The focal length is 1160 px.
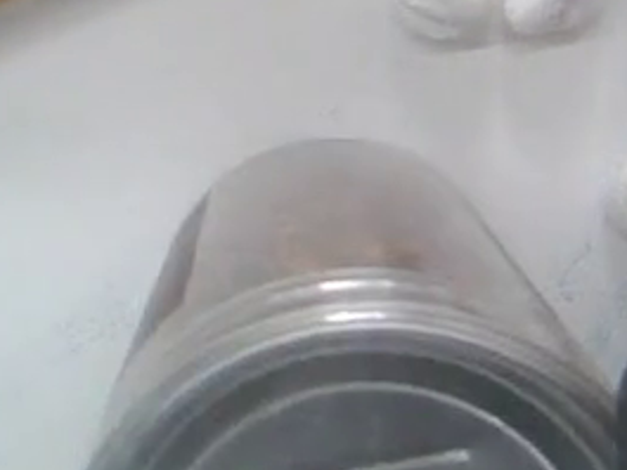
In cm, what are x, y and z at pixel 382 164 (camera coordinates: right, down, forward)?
(1.5, -1.5, 24.8)

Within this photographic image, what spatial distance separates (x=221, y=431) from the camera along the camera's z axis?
12.9 centimetres

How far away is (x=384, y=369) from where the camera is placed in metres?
0.128

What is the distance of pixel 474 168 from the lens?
249 mm

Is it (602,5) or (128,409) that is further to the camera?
(602,5)

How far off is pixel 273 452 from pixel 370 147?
12.6 centimetres

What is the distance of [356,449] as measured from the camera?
0.428 ft

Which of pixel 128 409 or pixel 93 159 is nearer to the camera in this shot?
pixel 128 409

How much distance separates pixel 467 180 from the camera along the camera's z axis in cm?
25.0

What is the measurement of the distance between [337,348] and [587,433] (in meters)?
0.028

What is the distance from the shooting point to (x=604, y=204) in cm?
25.2

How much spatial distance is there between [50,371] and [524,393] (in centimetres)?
14.9

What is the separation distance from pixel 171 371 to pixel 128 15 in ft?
0.420

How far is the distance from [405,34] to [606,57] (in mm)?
42

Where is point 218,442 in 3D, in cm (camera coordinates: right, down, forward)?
(-1.0, 2.3, 12.9)

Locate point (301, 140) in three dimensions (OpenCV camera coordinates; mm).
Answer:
(-2, -20, 247)

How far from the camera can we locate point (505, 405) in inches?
5.10

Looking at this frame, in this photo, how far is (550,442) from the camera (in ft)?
0.428

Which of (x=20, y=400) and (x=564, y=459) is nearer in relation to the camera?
(x=564, y=459)

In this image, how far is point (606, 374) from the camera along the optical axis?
10.21 inches
